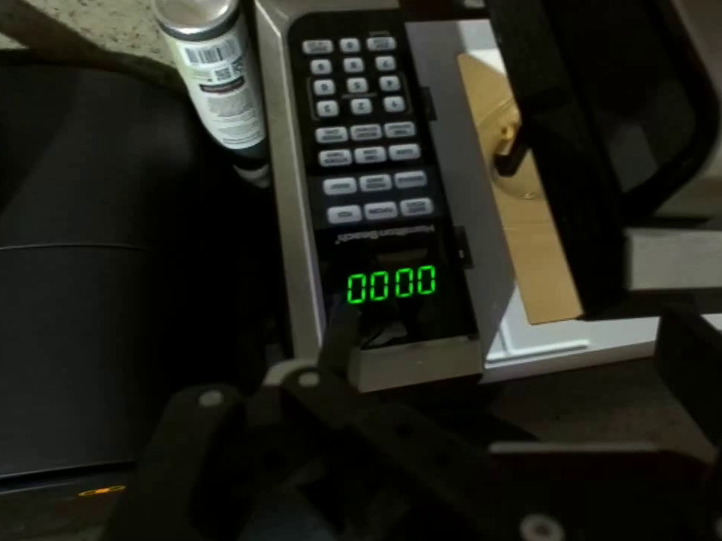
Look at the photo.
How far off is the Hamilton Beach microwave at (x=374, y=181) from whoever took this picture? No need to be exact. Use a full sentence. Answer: Seen from the camera, the Hamilton Beach microwave at (x=374, y=181) lies at a depth of 29 cm.
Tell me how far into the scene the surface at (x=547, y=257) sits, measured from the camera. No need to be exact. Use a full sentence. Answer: The estimated depth of the surface at (x=547, y=257) from the camera is 32 cm.
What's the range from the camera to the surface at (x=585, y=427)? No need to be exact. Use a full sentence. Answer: From the lens, the surface at (x=585, y=427) is about 60 cm away.
